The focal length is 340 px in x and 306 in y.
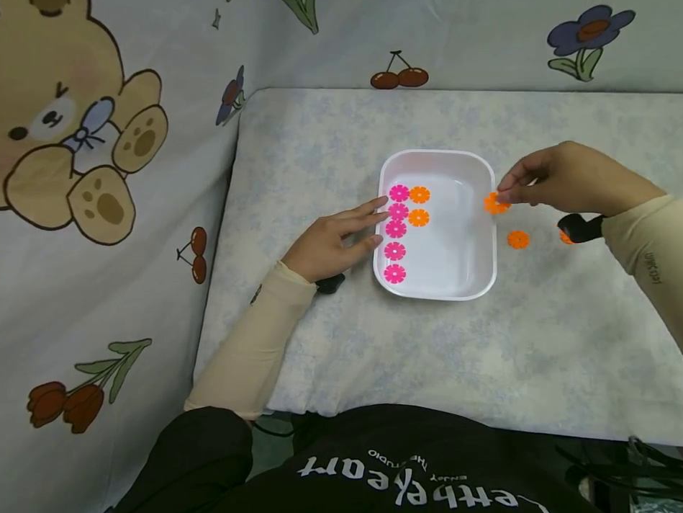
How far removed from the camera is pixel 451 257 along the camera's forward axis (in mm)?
511

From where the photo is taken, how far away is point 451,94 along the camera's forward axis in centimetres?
59.3

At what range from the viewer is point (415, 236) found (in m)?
0.53

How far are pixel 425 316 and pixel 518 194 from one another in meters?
0.22

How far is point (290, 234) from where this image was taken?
54.4 centimetres

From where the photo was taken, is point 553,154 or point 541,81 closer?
point 553,154

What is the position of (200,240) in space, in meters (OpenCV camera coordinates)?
(-0.225, -0.028, 0.543)

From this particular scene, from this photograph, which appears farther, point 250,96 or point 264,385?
point 250,96

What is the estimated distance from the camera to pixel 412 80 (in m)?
0.58

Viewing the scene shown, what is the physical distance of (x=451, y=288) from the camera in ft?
1.63

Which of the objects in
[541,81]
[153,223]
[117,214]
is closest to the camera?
[117,214]

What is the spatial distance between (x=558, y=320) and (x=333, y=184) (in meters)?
0.41

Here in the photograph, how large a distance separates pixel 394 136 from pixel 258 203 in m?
0.27

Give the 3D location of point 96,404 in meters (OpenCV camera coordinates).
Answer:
(-0.238, 0.159, 0.332)

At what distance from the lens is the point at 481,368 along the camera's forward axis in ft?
1.53

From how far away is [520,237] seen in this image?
515 millimetres

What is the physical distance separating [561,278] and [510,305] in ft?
0.29

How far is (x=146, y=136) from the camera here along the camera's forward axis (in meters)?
0.33

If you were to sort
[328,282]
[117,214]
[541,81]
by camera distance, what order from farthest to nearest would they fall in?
[541,81] > [328,282] > [117,214]

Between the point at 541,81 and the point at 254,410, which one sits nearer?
the point at 254,410

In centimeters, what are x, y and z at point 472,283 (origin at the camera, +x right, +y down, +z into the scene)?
(19.3, 4.4, 49.6)

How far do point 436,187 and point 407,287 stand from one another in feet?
0.62

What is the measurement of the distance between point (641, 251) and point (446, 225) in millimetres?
254
